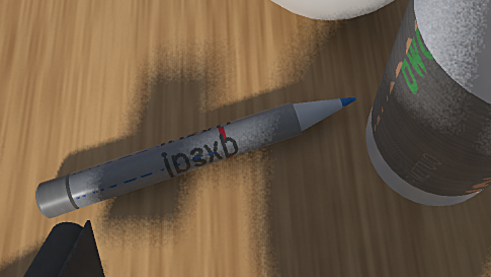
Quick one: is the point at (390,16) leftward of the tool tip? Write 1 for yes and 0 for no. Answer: 0
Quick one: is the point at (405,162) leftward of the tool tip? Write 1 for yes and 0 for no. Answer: 0
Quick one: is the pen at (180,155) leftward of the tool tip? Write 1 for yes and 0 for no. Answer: 1
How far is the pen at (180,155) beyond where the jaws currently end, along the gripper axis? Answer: 3.3 cm.
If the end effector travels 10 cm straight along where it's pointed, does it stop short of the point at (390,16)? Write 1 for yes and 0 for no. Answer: 0
